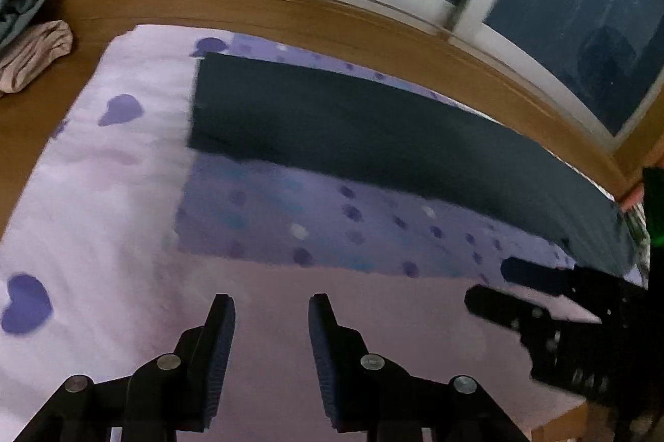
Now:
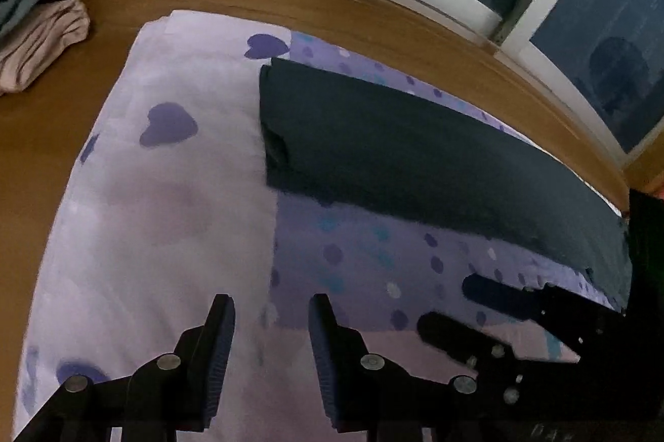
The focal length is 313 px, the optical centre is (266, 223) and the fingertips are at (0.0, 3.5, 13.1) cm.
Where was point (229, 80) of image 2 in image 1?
[174, 74]
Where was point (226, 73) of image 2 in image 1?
[172, 69]
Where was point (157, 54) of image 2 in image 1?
[120, 59]
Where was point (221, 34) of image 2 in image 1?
[174, 40]
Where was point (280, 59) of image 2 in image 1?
[219, 55]
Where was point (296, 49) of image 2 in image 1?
[235, 47]
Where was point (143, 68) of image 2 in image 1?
[109, 70]
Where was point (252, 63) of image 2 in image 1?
[194, 60]
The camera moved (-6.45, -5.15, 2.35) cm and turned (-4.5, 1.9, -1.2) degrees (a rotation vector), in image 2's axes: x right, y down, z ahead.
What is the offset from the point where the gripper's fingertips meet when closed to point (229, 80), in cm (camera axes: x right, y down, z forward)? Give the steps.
In image 1: (174, 74)
Lens distortion: too large to triangulate
Depth by eye ~ 23.4 cm
Right of the camera ~ -3.0 cm
Down from the camera ~ -11.6 cm
From the fingertips = (right, down, depth) - fingertips = (-3.0, -11.6, 23.4) - (0.0, 3.5, 13.1) = (-3.0, -15.1, 10.3) cm
Between the fingers? no
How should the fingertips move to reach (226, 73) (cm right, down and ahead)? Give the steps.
In image 1: (172, 69)
Lens distortion: too large to triangulate
Depth by eye ~ 23.6 cm
Right of the camera ~ -3.3 cm
Down from the camera ~ -12.4 cm
From the fingertips = (right, down, depth) - fingertips = (-3.3, -12.4, 23.6) - (0.0, 3.5, 13.1) = (-3.3, -15.9, 10.5) cm
Between the fingers? no
